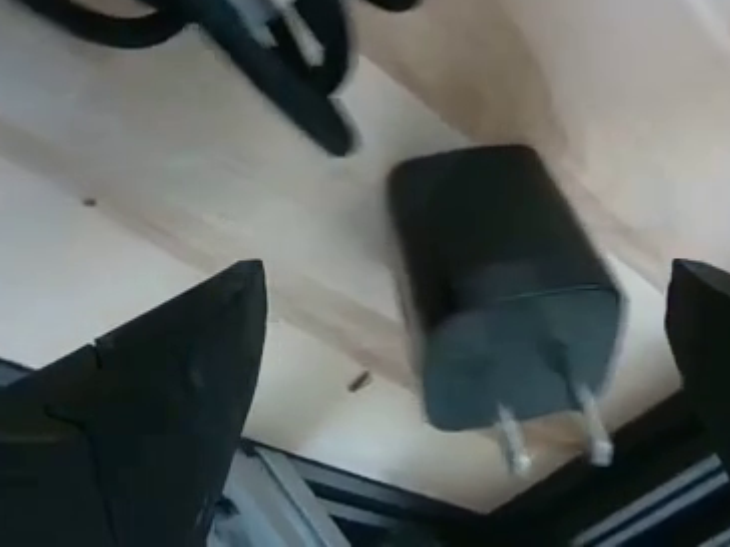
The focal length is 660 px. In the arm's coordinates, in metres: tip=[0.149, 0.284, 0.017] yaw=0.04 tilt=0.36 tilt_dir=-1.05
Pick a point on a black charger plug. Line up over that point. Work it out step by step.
Black charger plug: at (498, 307)
Spot straight below the gripper: (484, 295)
Gap right in the image ≈ -0.001 m
Gap up in the image ≈ 0.010 m
Image right, in the arm's axes = (cos(yaw), sin(yaw)) = (cos(0.04), sin(0.04)) = (0.999, 0.040)
Image up, in the arm's axes = (-sin(yaw), cos(yaw)) = (-0.040, 0.999)
Move = gap right · image right + gap up · image up = -0.001 · (0.999, 0.040) + 0.010 · (-0.040, 0.999) = (-0.001, 0.010) m
Target = tip + move = (0.149, 0.284) + (-0.001, 0.010) = (0.148, 0.294) m
Length of the move = √((-0.001)² + 0.010²) = 0.010 m
Lined up already (within 0.02 m)? 0.010 < 0.02, so yes
